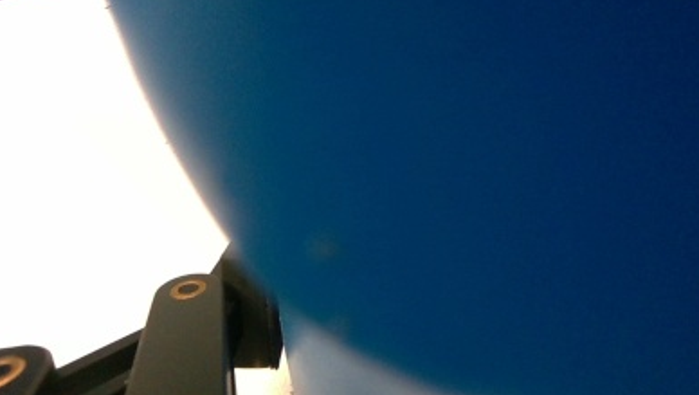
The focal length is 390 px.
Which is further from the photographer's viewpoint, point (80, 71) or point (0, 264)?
point (80, 71)

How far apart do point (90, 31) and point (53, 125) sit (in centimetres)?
10.6

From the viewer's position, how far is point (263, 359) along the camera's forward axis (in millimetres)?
87

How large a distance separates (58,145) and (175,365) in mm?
210

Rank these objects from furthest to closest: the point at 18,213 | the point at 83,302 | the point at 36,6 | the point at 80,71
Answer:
1. the point at 36,6
2. the point at 80,71
3. the point at 18,213
4. the point at 83,302

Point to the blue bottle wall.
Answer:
(480, 161)

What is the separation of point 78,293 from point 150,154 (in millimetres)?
80

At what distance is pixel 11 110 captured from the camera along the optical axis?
23.2 centimetres

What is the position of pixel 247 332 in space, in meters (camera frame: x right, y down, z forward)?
(-0.022, 0.030, 0.087)

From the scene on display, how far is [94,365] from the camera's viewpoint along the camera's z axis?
72 millimetres

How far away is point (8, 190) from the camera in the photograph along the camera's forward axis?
0.640 feet

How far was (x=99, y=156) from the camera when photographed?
21.0 cm

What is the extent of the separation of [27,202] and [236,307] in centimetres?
16.9

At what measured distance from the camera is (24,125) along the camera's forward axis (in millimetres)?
225

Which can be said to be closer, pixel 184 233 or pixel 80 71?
pixel 184 233

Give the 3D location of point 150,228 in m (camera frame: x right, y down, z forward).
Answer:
(-0.092, 0.014, 0.182)

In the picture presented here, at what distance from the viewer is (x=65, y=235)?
0.588 feet

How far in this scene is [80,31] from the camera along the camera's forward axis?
0.289 m
